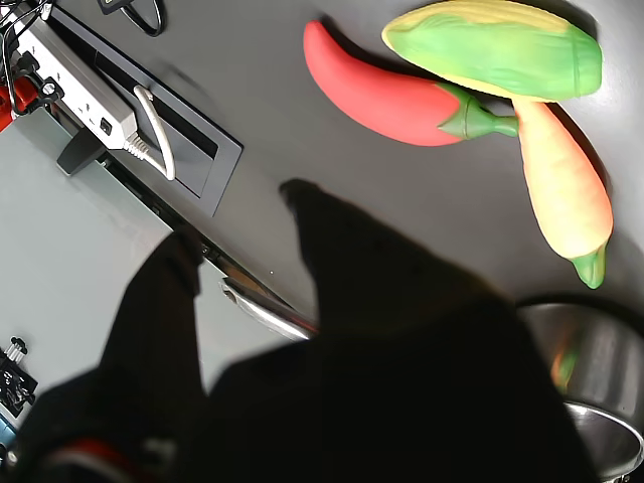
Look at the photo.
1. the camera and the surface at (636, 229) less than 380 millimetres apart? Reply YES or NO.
YES
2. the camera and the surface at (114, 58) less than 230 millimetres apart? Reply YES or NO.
NO
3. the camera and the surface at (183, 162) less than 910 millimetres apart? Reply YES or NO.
YES
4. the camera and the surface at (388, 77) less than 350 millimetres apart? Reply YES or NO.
YES
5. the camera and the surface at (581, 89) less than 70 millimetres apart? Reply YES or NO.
NO
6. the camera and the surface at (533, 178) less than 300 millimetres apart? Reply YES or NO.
YES
